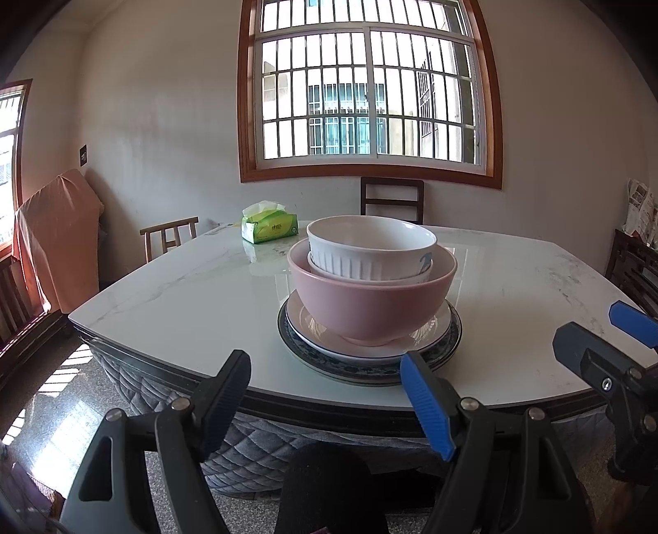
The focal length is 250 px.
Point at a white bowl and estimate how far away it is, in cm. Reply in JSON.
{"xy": [348, 236], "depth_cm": 24.4}
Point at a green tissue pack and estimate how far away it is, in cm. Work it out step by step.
Pixel: (266, 221)
Edges: (241, 226), (294, 214)
Apparent size = √((294 − 241)² + (226 − 214)²) = 54 px
Physical size ≈ 14.7 cm
Depth = focal length × physical size / apparent size = 250 × 14.7 / 54 = 68.1 cm
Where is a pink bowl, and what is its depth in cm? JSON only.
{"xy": [371, 316], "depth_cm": 17.4}
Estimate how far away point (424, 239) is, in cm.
21.8
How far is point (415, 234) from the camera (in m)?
0.230
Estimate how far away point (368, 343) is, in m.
0.201
